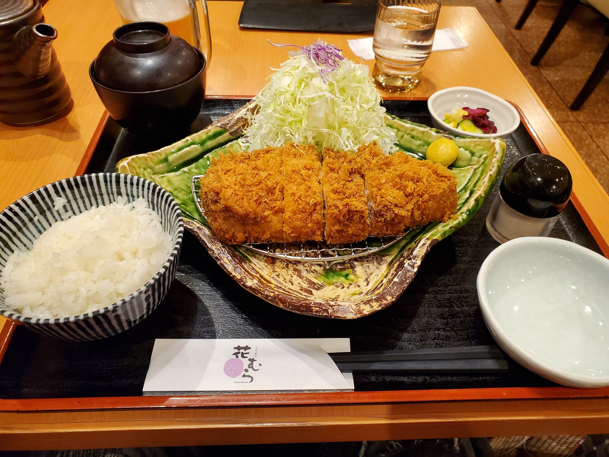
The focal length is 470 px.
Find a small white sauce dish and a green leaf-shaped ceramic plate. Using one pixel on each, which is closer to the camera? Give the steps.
Small white sauce dish: at (473, 101), depth ≈ 47.7 cm
Green leaf-shaped ceramic plate: at (311, 279), depth ≈ 33.5 cm
Comparison: 33.5 < 47.7
Answer: green leaf-shaped ceramic plate
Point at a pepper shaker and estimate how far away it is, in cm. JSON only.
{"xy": [530, 198], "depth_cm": 34.3}
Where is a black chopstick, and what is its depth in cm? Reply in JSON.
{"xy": [424, 361], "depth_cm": 29.6}
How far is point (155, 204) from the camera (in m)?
0.323
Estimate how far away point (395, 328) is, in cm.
31.4
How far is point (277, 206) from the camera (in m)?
0.337
